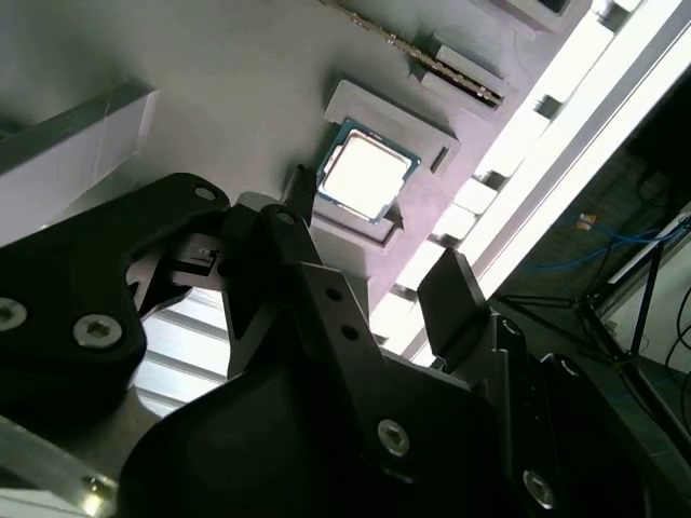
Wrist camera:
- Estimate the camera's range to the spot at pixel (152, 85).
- 18 centimeters
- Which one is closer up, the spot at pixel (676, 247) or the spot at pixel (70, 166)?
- the spot at pixel (70, 166)
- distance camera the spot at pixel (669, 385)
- 137 centimeters
